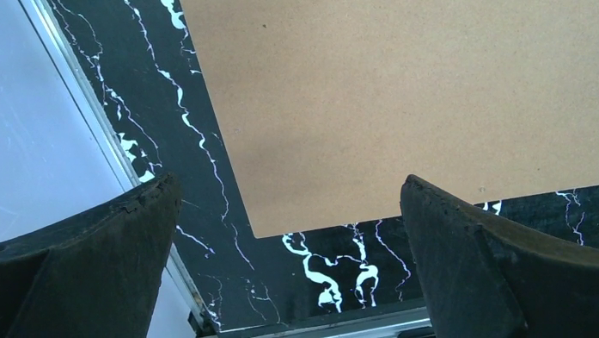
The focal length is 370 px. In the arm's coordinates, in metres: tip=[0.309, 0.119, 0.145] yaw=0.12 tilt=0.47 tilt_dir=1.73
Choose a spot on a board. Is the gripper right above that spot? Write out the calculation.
Board: pixel (418, 62)
Going straight down, the gripper lands at: (294, 90)
Offset right in the image: about 0.085 m
Offset up in the image: about 0.021 m
Image right, in the arm's axes = (cos(yaw), sin(yaw)) = (cos(0.12), sin(0.12)) = (0.993, 0.120)
Image up, in the arm's axes = (-sin(yaw), cos(yaw)) = (-0.120, 0.993)
Move = offset right * image right + offset up * image up = 0.085 * (0.993, 0.120) + 0.021 * (-0.120, 0.993) = (0.082, 0.031) m
Target = tip + move = (0.309, 0.119) + (0.082, 0.031) = (0.391, 0.150) m
Length of the move = sqrt(0.082^2 + 0.031^2) = 0.088 m
Lined up (within 0.02 m)? 0.088 >= 0.02, so no
